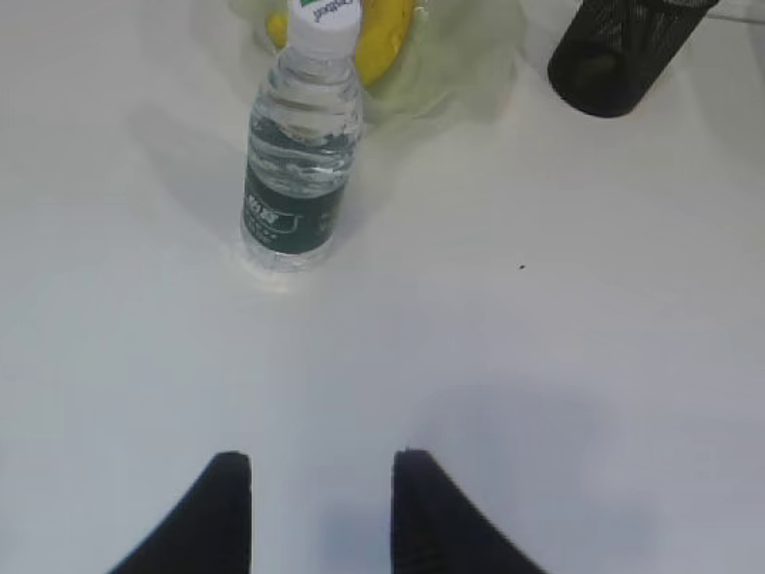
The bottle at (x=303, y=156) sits 0.257m from the gripper's fingertips.
